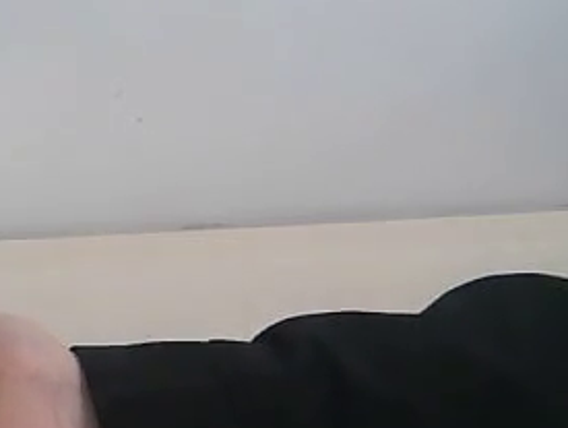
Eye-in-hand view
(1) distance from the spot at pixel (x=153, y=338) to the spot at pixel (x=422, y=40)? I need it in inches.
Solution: 10.8
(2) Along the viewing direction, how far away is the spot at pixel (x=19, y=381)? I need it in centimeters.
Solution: 29.0
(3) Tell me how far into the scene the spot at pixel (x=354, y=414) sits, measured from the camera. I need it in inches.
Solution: 12.7
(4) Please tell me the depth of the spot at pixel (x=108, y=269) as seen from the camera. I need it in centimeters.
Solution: 65.4
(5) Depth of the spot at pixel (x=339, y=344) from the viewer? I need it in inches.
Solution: 13.3
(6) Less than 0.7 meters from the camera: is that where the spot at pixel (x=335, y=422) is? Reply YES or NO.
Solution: YES.
